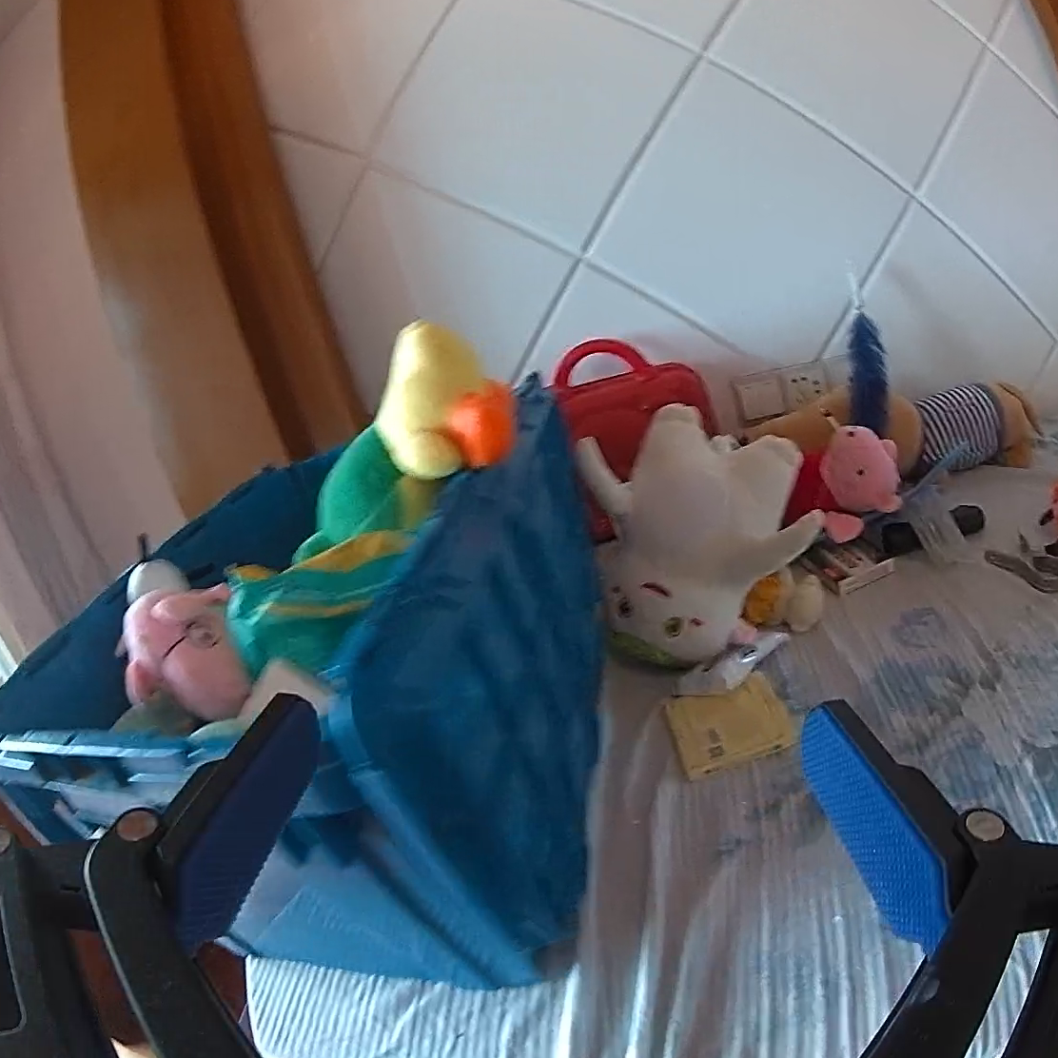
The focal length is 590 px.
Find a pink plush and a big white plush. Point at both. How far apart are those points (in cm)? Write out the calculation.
Pink plush: at (184, 655), depth ≈ 32.1 cm
Big white plush: at (696, 513), depth ≈ 54.2 cm
Offset in the image plane ≈ 38.9 cm
Depth offset = 54.2 - 32.1 = 22.1 cm
Total distance = √(offset in the image plane² + depth offset²) = √(38.9² + 22.1²) = 44.7 cm
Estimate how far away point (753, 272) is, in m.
0.85
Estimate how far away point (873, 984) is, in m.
0.24
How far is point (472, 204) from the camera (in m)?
0.85
